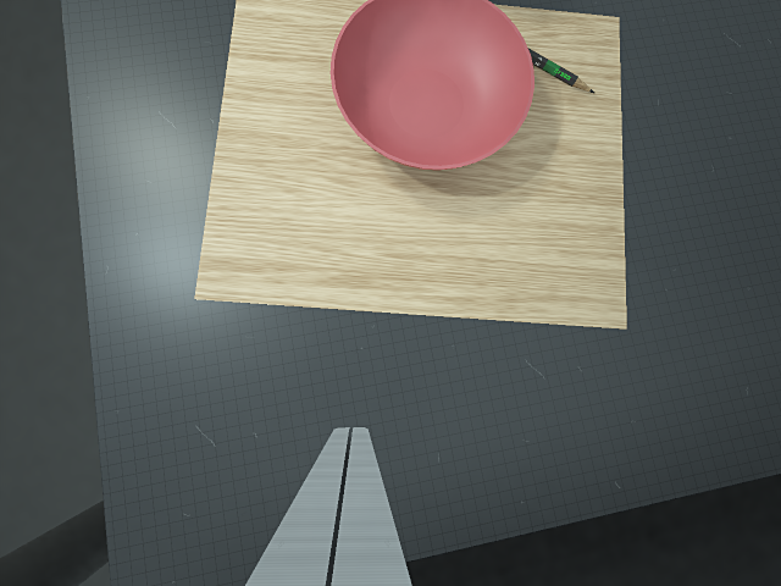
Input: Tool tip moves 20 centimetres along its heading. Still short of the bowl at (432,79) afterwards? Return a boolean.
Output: True
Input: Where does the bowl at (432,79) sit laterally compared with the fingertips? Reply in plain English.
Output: The arm's lateral step to align the jaws with the bowl at (432,79) is 5 centimetres to the right.
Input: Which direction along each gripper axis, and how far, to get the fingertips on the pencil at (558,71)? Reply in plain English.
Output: The arm brings its fingertips to the pencil at (558,71) by translating the gripper 18 centimetres to the right, 14 centimetres up and 35 centimetres forward.
